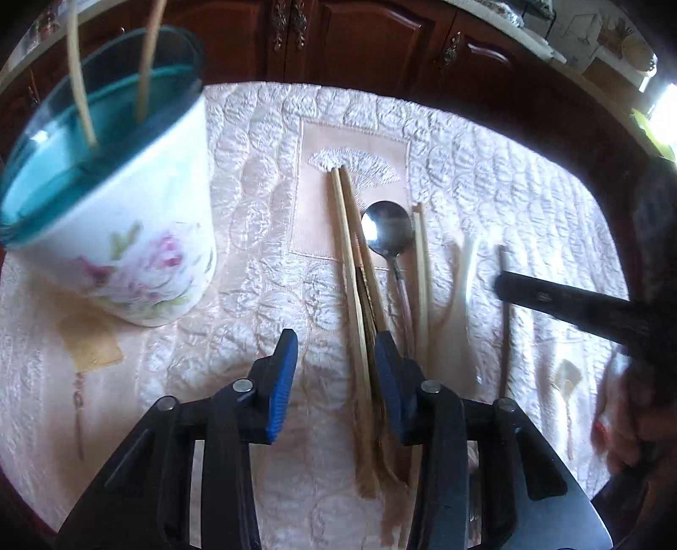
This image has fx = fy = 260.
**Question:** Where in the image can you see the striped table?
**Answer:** I can't find the striped table in this picture.

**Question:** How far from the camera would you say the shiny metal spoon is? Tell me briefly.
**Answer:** 18.4 cm.

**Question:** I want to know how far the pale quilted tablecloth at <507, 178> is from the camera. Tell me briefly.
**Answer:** Maybe 23.4 cm.

